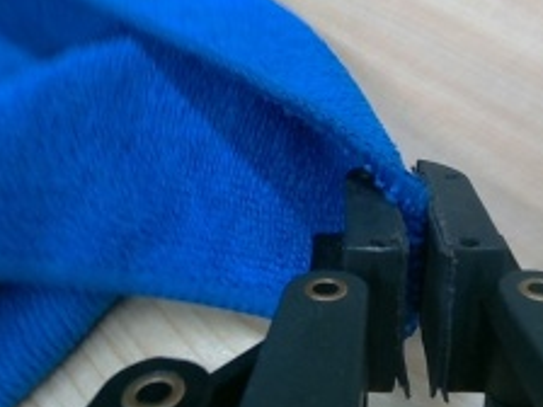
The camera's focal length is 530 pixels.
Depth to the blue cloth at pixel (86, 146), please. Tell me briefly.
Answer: It's about 127 mm away.
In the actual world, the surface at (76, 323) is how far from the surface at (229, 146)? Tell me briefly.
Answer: Estimated: 50 mm.
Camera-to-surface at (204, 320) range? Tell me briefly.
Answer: Estimated at 117 mm.
